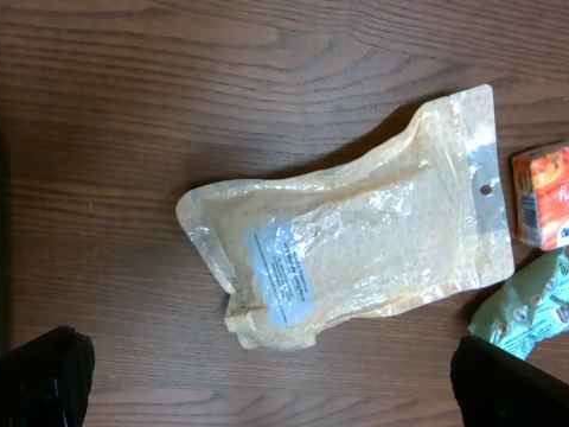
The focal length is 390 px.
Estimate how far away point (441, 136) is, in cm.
26.9
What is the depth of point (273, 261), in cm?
25.6
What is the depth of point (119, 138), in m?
0.264
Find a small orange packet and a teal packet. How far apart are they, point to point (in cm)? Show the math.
Small orange packet: at (557, 173), depth ≈ 28.0 cm
Teal packet: at (539, 307), depth ≈ 29.8 cm
Gap across the image ≈ 10.3 cm
Depth gap = 29.8 − 28.0 = 1.8 cm
Distance = √(gap across the image² + depth gap²) = √(10.3² + 1.8²) = 10.5 cm
